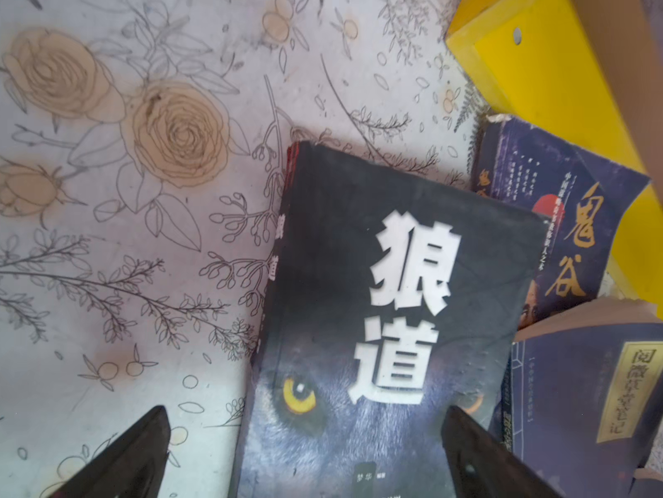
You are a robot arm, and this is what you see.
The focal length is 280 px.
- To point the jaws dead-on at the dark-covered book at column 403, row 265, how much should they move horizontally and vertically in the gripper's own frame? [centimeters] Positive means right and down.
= [5.1, -2.1]
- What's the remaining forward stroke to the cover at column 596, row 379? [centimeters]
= 8.4
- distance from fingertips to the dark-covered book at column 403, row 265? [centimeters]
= 8.6
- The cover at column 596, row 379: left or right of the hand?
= right
